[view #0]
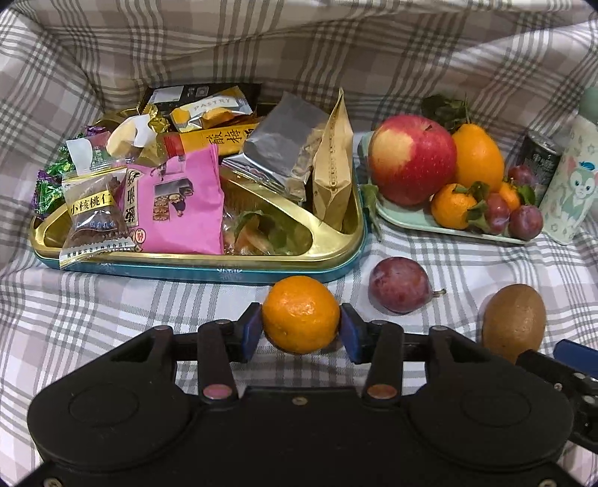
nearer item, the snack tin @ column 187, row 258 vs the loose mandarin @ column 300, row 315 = loose mandarin
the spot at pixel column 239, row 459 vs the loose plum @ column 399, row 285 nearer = spot at pixel column 239, row 459
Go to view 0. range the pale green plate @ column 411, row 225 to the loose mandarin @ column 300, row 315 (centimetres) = 12.7
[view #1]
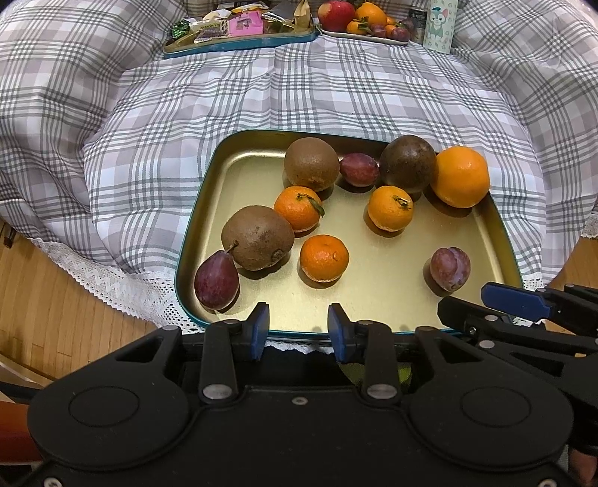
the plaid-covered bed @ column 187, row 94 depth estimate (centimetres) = 34.6
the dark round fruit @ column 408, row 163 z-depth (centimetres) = 24.9
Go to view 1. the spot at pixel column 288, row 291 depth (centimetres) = 23.9
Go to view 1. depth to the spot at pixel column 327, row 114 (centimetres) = 31.3
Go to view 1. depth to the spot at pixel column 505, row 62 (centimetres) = 31.1
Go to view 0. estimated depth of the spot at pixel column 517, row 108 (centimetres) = 21.9
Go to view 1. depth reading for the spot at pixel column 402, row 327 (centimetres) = 22.7
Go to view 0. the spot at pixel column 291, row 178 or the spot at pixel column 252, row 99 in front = spot at pixel column 291, row 178
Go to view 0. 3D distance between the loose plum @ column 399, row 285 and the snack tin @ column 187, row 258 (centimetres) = 13.4
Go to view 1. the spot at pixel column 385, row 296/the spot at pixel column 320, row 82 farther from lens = spot at pixel column 320, row 82
